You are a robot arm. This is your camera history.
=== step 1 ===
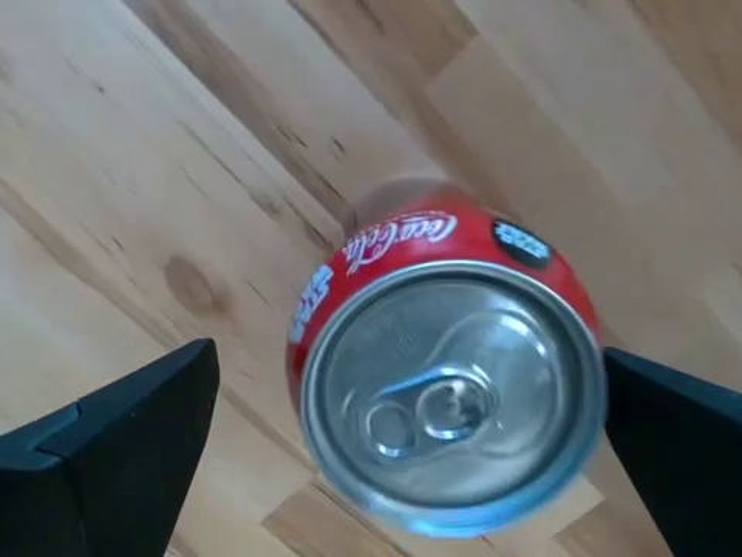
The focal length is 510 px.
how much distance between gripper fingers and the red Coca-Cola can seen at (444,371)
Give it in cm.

About 2.1 centimetres from the red Coca-Cola can seen at (444,371).

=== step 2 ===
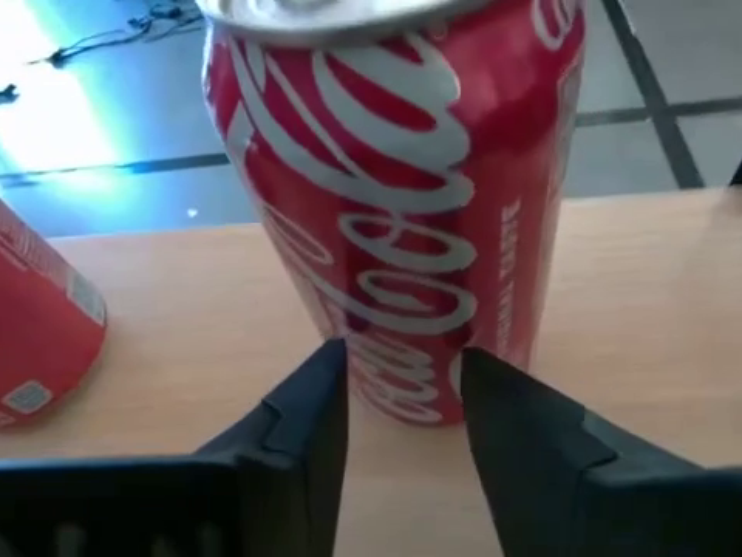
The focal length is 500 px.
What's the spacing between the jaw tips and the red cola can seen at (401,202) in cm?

That's about 4.7 centimetres.

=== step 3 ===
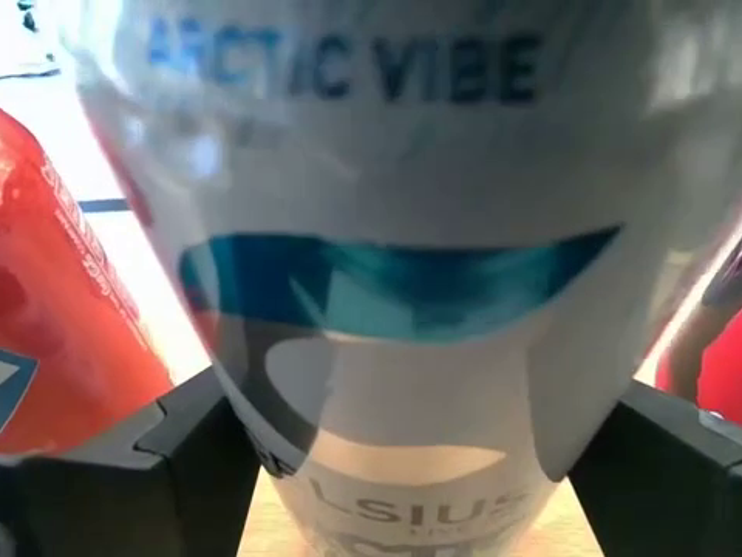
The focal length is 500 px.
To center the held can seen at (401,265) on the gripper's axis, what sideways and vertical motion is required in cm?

Needs 0.8 centimetres left and 4.2 centimetres up to point at the held can seen at (401,265).

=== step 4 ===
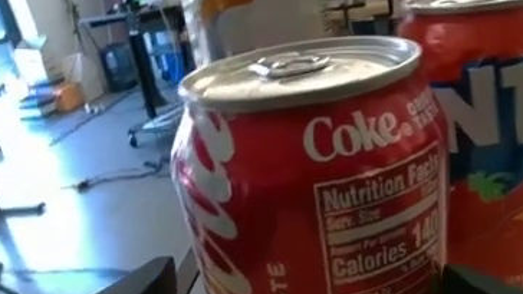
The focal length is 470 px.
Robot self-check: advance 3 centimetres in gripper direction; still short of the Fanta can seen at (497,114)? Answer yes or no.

yes

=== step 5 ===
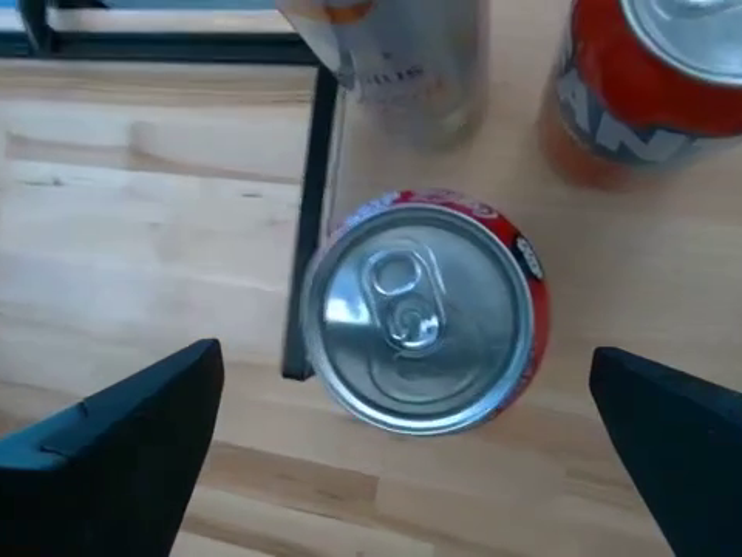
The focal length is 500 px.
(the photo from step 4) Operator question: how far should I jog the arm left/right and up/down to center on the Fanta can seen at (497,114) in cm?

About 6.4 centimetres right and 2.9 centimetres up.

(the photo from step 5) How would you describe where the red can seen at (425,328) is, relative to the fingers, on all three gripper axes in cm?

Go 0.2 centimetres right, 0.4 centimetres up and 1.0 centimetres forward.

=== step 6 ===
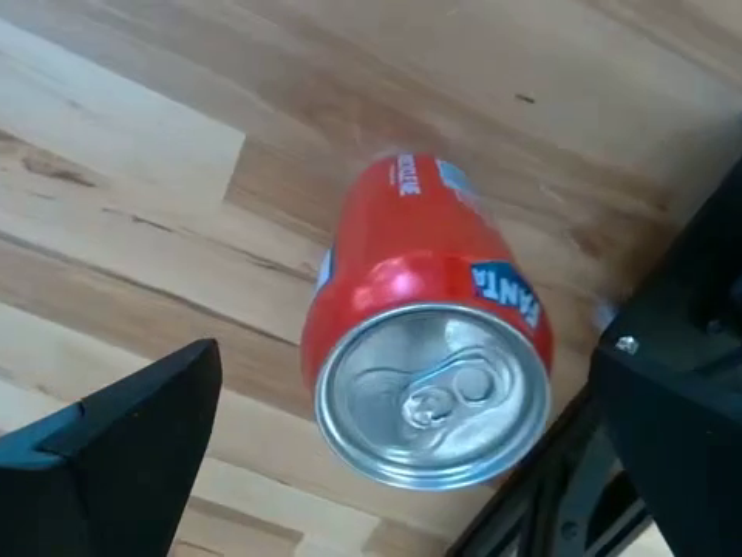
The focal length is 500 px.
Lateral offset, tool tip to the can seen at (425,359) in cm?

Should be 0.3 centimetres right.

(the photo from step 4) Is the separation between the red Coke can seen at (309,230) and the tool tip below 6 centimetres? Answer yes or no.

yes

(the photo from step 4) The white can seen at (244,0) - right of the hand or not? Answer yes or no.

no

